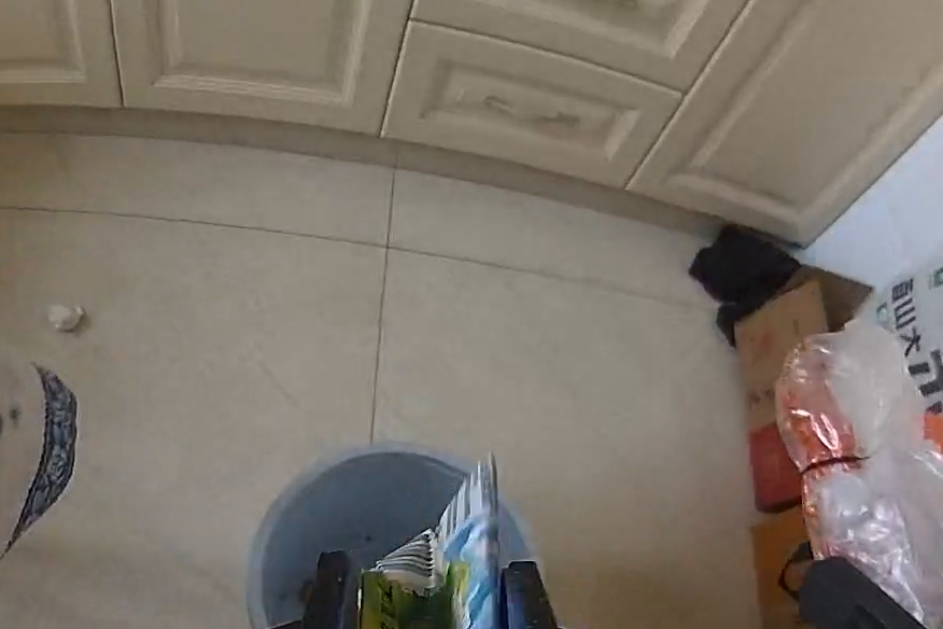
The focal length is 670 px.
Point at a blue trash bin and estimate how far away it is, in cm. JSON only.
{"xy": [356, 507], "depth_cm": 67.3}
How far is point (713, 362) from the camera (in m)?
1.025
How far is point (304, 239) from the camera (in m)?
0.938
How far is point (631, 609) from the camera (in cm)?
83.0
